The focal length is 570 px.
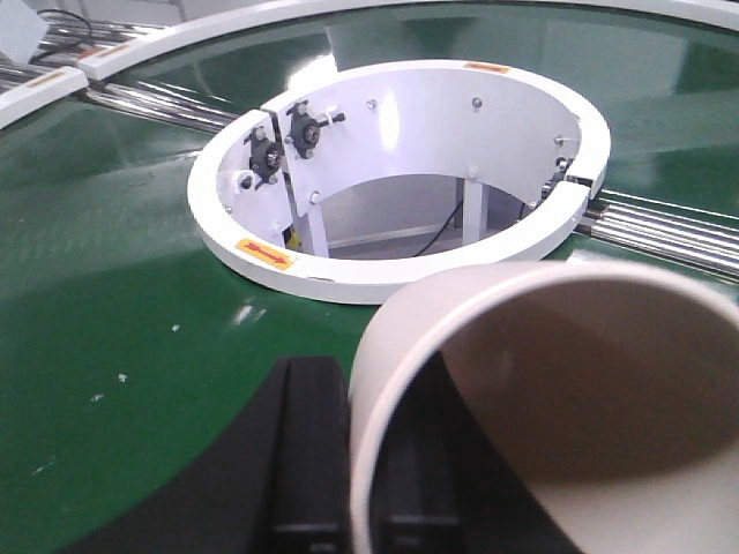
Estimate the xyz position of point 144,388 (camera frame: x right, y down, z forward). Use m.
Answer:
(-0.215, 0.137, 0.575)

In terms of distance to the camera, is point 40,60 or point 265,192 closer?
point 265,192

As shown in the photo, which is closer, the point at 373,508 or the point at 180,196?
the point at 373,508

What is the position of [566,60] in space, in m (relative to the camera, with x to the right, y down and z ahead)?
(0.404, -0.374, 1.123)

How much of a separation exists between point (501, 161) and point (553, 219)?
0.421 metres

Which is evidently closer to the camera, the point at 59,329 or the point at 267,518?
the point at 267,518

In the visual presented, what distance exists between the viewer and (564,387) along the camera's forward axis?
0.158 meters

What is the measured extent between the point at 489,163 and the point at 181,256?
623 mm

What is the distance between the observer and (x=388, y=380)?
9.4 cm

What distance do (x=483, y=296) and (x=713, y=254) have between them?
2.221 feet

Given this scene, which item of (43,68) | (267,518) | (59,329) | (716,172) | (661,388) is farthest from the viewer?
(43,68)

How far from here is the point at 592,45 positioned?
116.9 cm

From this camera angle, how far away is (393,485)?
8.2 cm

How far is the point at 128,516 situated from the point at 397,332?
5.9 centimetres

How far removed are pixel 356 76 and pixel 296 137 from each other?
0.559ft

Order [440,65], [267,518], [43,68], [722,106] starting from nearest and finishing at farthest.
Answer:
[267,518], [722,106], [440,65], [43,68]

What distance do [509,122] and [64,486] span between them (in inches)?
33.59

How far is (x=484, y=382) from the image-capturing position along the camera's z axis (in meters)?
0.188

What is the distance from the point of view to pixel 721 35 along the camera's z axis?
1.147 metres

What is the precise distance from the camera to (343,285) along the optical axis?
61.8 cm

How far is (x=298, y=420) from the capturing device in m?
0.098

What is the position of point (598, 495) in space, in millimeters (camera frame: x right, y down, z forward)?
(55, 56, 132)

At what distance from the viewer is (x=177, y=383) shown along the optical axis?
57.7 cm
